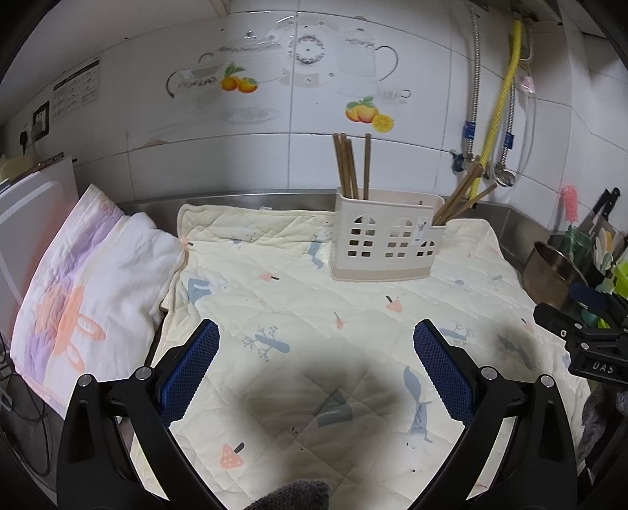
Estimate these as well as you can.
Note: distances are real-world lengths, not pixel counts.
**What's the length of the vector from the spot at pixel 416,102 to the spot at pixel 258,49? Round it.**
approx. 13 inches

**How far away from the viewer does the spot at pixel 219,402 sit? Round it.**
approx. 8 inches

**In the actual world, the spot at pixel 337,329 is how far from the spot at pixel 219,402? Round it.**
approx. 7 inches

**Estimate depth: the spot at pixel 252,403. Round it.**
approx. 8 inches

